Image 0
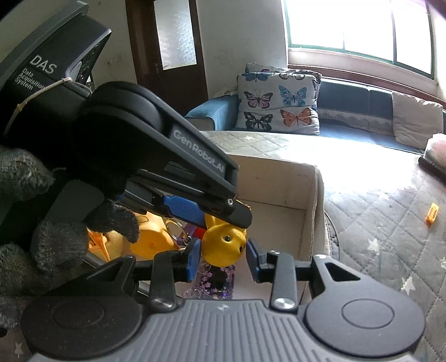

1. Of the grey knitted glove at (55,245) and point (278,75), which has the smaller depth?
The grey knitted glove at (55,245).
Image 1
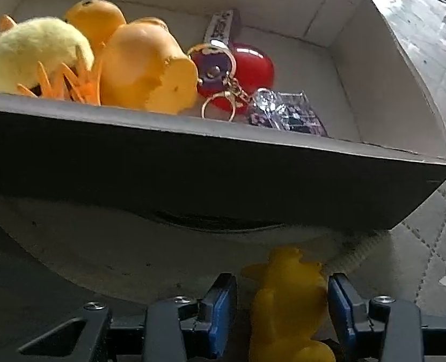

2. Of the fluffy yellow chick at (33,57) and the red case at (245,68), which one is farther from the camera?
The red case.
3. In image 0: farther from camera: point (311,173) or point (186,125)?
Point (311,173).
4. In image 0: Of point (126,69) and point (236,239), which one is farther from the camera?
Point (126,69).
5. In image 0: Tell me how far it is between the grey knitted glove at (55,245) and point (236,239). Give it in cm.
10.9 cm.
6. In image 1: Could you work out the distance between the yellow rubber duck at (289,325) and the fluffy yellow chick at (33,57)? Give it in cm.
15.1 cm.
